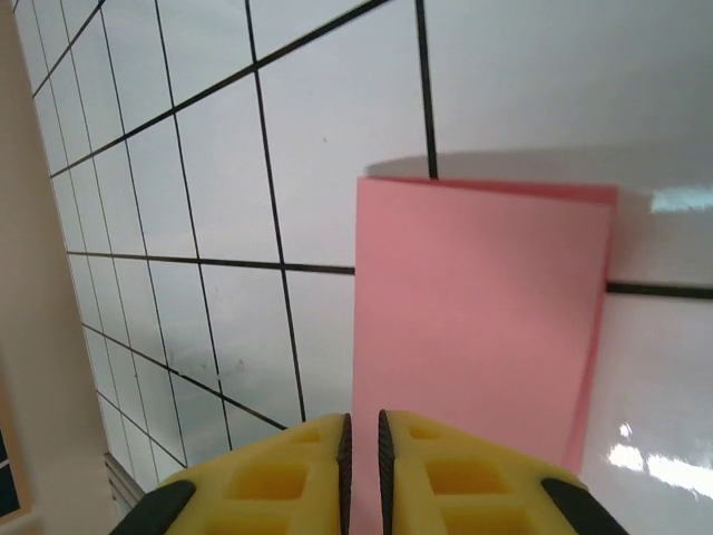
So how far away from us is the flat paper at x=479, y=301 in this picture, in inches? Estimated at 5.9 inches.
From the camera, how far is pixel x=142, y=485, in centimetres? Close to 55.2 centimetres.
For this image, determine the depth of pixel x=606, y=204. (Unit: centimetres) Depth: 11.7 centimetres.
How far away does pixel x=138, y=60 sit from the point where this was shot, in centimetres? About 31.0 centimetres from the camera.
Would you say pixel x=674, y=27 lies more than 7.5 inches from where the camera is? No.
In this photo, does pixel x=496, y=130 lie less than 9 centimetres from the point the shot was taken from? No.
